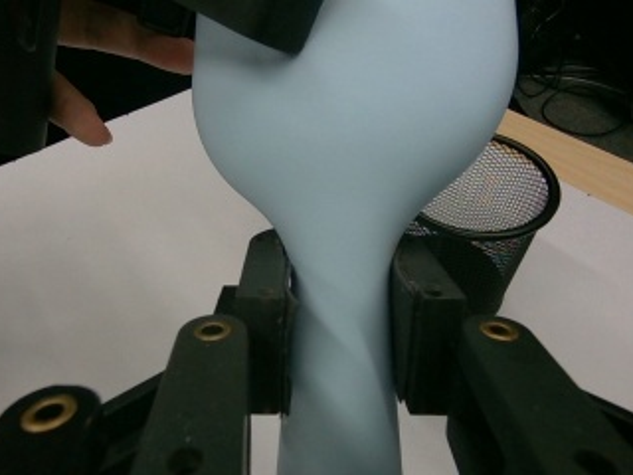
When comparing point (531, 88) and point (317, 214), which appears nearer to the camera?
point (317, 214)

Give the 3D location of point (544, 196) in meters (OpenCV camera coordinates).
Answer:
(0.121, -0.022, 0.234)

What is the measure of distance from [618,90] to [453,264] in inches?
68.05

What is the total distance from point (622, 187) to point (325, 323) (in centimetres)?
42.6

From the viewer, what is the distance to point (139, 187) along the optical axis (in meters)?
0.40

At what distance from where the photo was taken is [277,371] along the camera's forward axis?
74 mm

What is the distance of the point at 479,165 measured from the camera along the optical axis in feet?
0.90

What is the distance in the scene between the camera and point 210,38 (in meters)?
0.08

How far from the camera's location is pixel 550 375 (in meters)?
0.06

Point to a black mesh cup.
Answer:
(485, 212)

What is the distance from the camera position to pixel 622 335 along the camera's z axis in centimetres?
28.0

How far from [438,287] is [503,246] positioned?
16.0 centimetres

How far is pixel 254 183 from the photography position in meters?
0.08

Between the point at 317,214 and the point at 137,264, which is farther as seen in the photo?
the point at 137,264

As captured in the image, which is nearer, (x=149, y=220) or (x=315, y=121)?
(x=315, y=121)

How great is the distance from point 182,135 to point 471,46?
423 mm

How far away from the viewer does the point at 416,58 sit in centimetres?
6.6

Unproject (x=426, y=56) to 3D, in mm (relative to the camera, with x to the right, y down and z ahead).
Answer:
(17, -28, 66)
